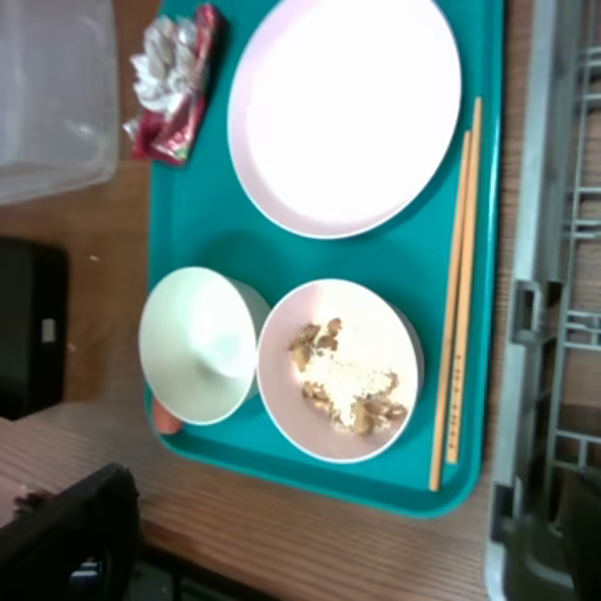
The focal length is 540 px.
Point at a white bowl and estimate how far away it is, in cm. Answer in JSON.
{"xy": [204, 311], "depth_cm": 45.0}
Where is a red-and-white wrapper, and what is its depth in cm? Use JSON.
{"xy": [174, 59], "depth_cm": 43.8}
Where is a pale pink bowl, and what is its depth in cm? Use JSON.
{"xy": [326, 299], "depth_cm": 38.3}
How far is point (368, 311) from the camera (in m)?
0.374
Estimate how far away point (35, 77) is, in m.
0.438
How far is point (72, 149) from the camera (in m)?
0.477
